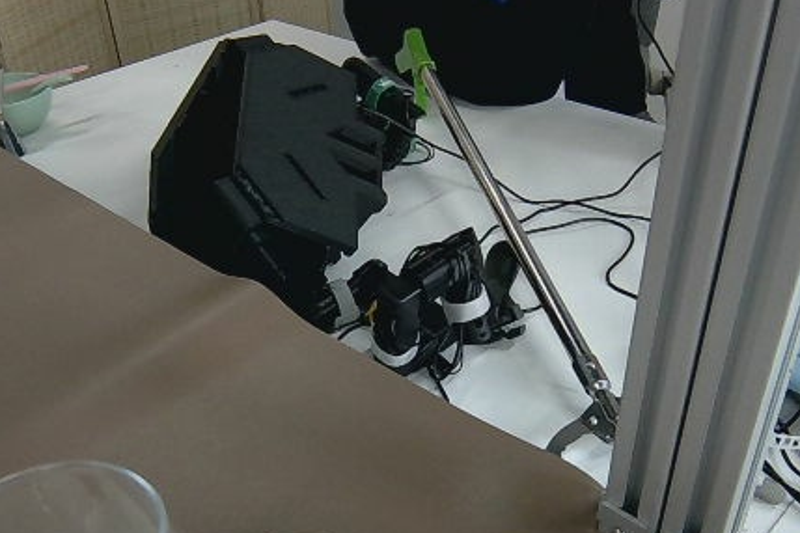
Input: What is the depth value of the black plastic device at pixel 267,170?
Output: 75.2 centimeters
